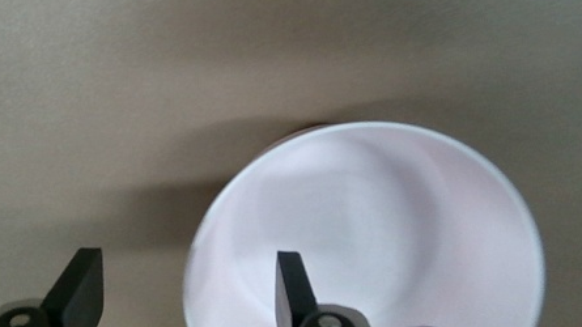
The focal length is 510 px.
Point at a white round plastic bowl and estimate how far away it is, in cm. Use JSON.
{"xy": [412, 232], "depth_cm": 20.4}
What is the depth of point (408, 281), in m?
0.21
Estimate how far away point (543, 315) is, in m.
0.22
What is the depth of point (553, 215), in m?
0.21
